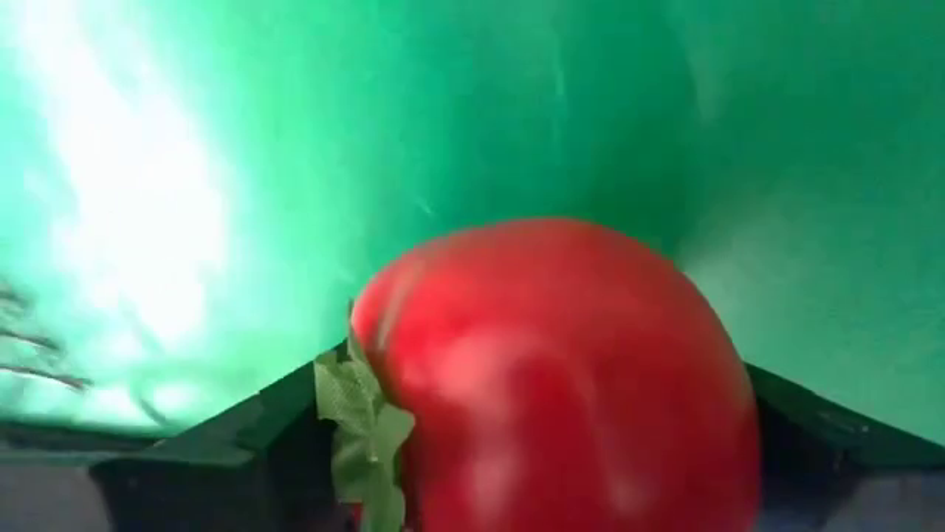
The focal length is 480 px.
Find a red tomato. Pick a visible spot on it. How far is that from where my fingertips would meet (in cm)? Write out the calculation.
Where the fingertips would meet: at (520, 354), depth ≈ 11.0 cm
Red tomato: at (561, 386), depth ≈ 6.2 cm
Forward = object depth − fingertip depth = 6.2 − 11.0 = -4.8 cm
Right of the fingertips ≈ 0.1 cm
Down from the fingertips ≈ -0.4 cm
Straight-line distance = √(forward² + right² + down²) = √((-4.8)² + 0.1² + (-0.4)²) = 4.8 cm
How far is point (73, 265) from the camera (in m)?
0.174
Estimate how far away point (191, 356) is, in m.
0.192
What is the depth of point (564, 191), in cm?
11.4
